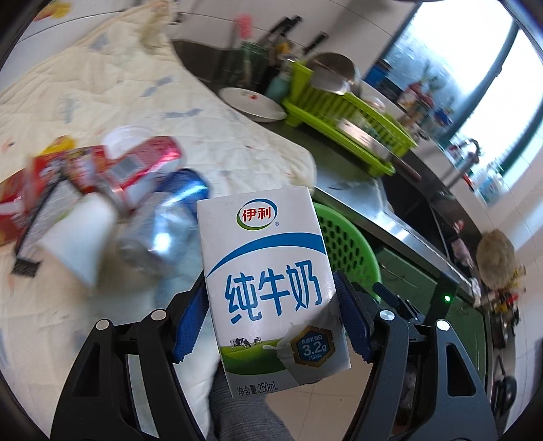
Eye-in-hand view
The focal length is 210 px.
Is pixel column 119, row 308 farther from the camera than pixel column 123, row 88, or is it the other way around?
Pixel column 123, row 88 sits farther back.
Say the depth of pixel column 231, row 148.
Roughly 35.6 centimeters from the viewpoint.
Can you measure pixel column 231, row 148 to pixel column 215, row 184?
I'd say 10.1 centimeters.
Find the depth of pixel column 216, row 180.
Close to 29.5 centimeters.
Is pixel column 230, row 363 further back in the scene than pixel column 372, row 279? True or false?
false
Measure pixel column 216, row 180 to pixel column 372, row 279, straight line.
Approximately 35.4 centimeters.
